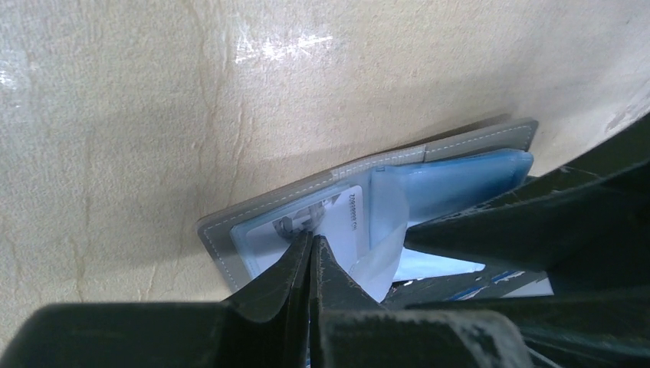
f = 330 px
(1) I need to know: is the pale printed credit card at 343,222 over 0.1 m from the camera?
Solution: Yes
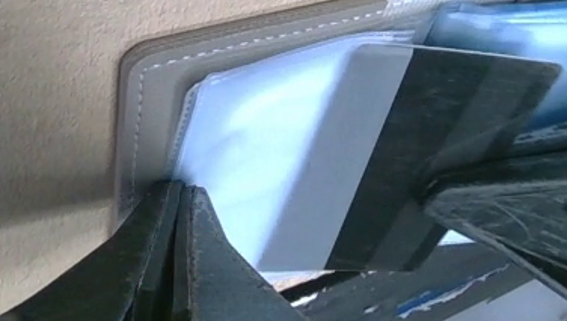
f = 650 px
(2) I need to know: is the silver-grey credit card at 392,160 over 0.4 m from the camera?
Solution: No
